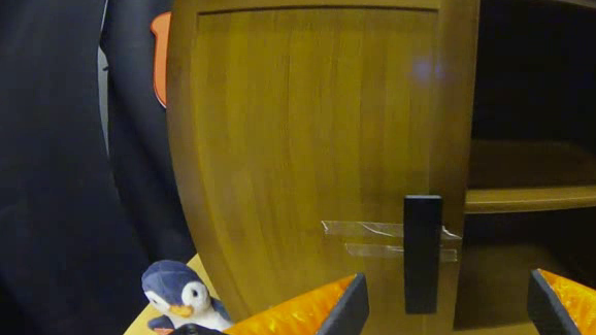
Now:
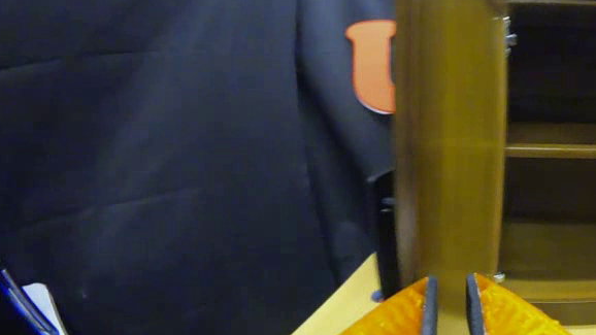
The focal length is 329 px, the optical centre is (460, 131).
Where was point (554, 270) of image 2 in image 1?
hidden
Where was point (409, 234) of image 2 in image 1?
moved
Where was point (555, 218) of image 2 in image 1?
hidden
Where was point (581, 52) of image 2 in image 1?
hidden
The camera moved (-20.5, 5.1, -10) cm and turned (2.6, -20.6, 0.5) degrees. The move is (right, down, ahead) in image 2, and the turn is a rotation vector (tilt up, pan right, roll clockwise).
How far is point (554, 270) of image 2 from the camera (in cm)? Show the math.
Same point in image 1: hidden, so can't triangulate
Depth ≈ 52.5 cm
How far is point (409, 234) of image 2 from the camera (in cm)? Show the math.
Same point in image 1: it moved, so can't triangulate
Depth ≈ 14.9 cm
